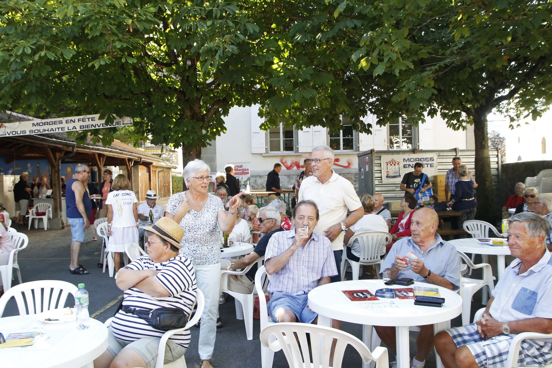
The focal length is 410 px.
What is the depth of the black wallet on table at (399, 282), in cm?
310.4
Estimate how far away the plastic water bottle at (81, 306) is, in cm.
241.0
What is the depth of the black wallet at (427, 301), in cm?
260.0
